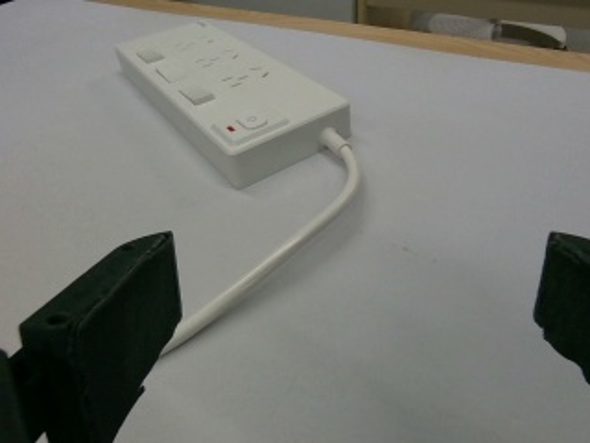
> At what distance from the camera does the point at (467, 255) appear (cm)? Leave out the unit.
18
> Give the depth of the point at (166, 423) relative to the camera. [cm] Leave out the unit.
14
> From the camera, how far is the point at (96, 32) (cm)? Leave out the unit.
45
